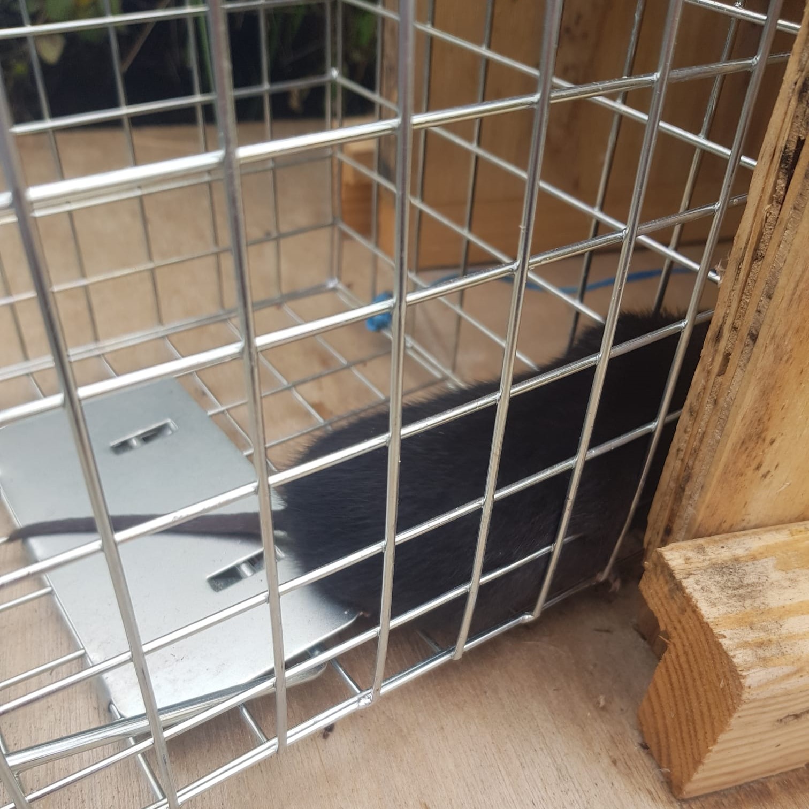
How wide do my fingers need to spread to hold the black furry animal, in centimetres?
8.3
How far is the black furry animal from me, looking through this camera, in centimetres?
42.8
